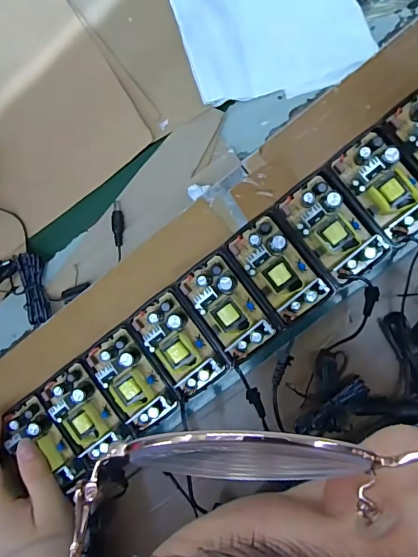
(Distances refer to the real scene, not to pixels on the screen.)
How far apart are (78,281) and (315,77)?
0.925ft

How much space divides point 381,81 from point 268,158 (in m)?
0.10

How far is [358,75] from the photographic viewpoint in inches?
12.48

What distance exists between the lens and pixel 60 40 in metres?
0.39

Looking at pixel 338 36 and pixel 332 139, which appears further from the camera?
pixel 338 36

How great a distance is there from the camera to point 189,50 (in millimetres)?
364

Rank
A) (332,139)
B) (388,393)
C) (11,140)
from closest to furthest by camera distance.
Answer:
(332,139), (388,393), (11,140)

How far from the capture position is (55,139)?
40.2cm

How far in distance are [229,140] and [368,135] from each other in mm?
123

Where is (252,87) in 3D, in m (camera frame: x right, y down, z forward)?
(0.038, -0.170, 0.372)

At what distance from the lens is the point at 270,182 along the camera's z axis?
1.075 ft

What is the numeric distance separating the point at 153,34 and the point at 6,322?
31.2cm

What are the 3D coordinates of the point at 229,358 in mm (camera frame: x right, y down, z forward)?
(16, 61, 322)

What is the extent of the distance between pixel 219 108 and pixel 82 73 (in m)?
0.13

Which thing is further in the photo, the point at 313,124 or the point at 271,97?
the point at 271,97

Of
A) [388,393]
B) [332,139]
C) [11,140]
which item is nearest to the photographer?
[332,139]

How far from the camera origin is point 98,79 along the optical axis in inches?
15.43

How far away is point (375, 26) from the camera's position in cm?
36.2

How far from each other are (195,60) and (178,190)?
0.363 ft

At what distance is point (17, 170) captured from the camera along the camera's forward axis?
408 mm

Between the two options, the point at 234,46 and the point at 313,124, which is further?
the point at 234,46

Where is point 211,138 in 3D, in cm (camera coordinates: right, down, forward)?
(0.2, -12.7, 37.9)
